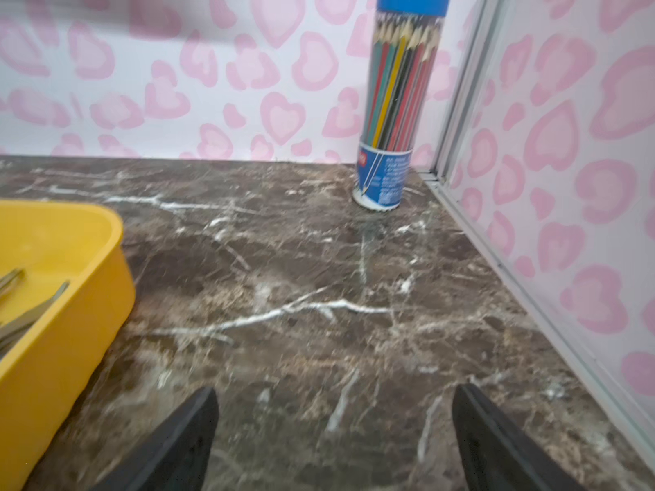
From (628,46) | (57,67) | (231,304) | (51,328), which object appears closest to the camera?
(51,328)

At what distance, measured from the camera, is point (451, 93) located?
0.460m

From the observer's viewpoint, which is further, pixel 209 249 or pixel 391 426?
pixel 209 249

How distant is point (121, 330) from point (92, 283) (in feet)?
0.201

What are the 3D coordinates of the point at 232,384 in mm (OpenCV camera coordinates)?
(-62, 86, 182)

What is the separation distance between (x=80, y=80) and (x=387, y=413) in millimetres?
558

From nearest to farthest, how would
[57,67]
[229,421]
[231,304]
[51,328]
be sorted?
[51,328], [229,421], [231,304], [57,67]

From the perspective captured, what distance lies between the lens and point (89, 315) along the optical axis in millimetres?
162

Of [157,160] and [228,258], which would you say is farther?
[157,160]

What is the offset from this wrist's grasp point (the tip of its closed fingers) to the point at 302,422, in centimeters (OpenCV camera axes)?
(-1.7, 5.0, 7.3)

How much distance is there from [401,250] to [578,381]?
170 millimetres

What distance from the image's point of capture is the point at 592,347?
0.916 ft

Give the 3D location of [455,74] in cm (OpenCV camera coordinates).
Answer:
(21.0, -26.0, 44.6)

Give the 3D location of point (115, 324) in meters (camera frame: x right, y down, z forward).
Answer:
(-0.145, 0.051, 0.190)

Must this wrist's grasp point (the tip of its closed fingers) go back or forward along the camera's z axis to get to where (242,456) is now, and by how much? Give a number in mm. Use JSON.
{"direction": "forward", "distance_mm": 58}

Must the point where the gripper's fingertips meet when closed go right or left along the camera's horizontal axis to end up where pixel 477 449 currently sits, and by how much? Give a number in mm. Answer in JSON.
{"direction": "right", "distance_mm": 43}

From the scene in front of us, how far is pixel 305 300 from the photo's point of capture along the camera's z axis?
0.786 feet

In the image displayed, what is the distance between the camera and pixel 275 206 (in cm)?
35.2

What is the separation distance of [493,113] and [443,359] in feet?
1.226

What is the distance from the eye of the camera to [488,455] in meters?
0.077

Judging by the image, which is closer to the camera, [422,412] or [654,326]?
[422,412]

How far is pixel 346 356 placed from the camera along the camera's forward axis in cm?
20.2

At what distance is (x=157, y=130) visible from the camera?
449 mm

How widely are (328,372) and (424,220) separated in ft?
0.759

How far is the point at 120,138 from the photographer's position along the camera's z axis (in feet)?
1.474

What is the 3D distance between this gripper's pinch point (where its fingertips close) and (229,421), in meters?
0.104

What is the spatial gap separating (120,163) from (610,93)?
60.1 cm
